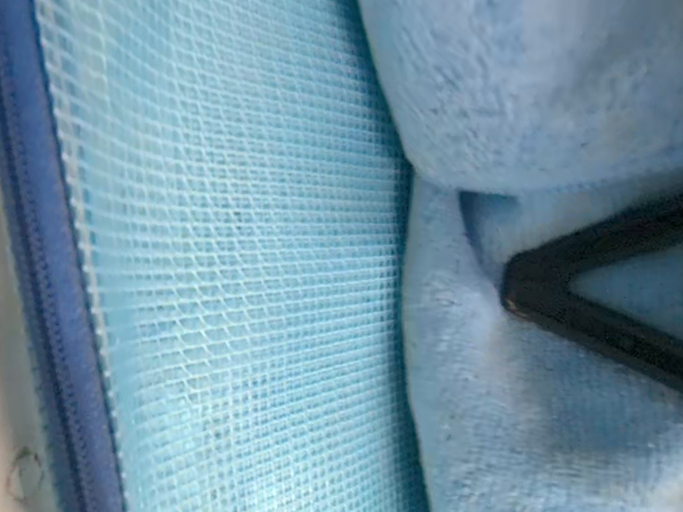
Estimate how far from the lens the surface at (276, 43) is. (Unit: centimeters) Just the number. 13.3
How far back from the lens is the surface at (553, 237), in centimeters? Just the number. 16.3
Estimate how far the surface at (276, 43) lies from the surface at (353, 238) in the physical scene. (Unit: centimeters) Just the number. 4.3
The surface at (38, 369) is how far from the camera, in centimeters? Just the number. 8.4
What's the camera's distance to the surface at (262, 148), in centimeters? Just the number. 12.5
